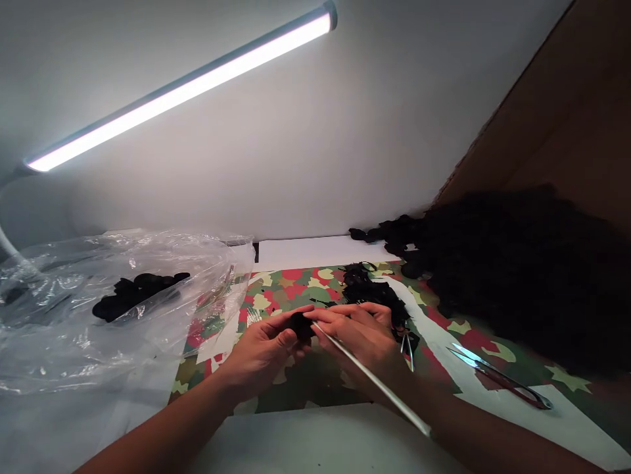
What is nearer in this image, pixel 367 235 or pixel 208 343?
pixel 208 343

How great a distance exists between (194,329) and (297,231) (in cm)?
37.3

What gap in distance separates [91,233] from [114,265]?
0.565ft

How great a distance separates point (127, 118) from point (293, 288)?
0.43 m

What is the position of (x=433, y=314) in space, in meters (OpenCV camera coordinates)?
(0.202, 0.181, 0.414)

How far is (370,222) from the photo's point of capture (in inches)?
23.66

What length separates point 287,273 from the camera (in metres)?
0.46

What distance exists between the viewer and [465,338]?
0.38 metres

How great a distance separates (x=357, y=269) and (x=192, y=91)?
46.8 centimetres

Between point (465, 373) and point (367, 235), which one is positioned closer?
point (465, 373)

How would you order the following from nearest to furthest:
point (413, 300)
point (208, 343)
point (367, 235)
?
1. point (208, 343)
2. point (413, 300)
3. point (367, 235)

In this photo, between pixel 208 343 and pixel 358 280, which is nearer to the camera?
pixel 208 343

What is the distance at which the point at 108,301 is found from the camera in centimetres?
32.7

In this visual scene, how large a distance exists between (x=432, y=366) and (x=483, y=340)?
0.361ft

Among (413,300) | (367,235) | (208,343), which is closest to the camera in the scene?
(208,343)

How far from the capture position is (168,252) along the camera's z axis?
0.40 metres

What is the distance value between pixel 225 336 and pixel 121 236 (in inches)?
12.34

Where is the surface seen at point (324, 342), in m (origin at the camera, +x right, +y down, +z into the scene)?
(0.008, 0.158, 0.241)

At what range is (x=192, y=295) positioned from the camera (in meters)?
0.36

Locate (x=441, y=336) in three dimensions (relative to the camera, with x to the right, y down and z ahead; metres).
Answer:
(0.197, 0.211, 0.381)

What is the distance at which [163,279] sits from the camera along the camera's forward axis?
0.39 m

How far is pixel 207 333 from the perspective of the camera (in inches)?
13.04

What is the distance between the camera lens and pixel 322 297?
420 millimetres
